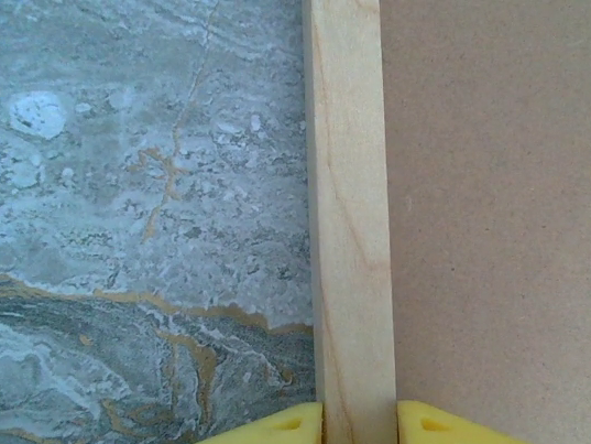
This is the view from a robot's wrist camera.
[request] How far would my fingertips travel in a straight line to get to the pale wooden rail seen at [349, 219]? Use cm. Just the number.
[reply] 4.5
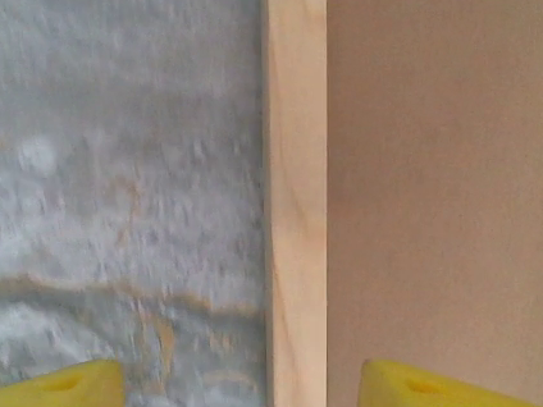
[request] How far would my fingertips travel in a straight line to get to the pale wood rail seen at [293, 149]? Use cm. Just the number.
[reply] 6.3
